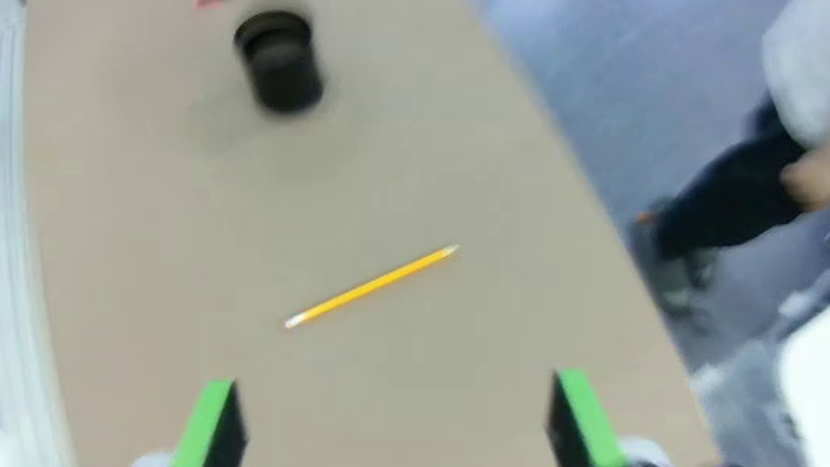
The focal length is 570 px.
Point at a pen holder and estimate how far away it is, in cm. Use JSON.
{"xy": [272, 38], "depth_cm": 58.2}
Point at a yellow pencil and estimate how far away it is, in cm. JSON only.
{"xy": [441, 254], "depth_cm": 55.5}
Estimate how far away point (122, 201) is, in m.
0.584
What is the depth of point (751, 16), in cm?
194.9
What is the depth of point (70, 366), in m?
0.512
